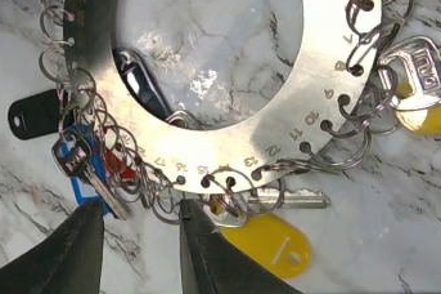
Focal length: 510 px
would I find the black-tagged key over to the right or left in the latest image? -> Left.
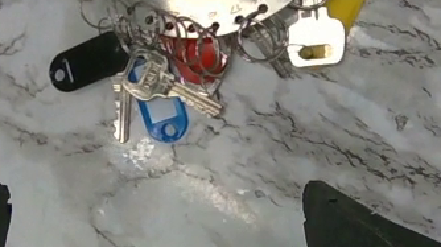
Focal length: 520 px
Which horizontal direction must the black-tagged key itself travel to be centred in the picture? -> Right.
